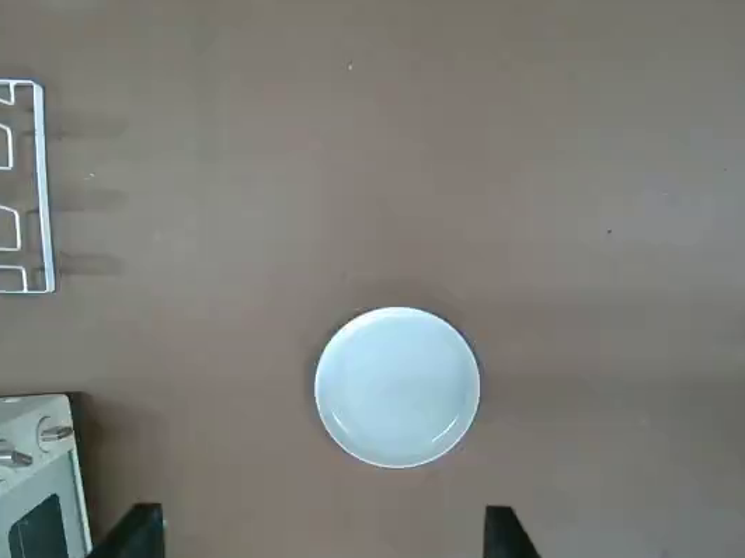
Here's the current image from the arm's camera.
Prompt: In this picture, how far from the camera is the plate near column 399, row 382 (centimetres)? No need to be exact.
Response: Close to 62 cm.

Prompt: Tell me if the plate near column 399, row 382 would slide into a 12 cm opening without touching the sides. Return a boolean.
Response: False

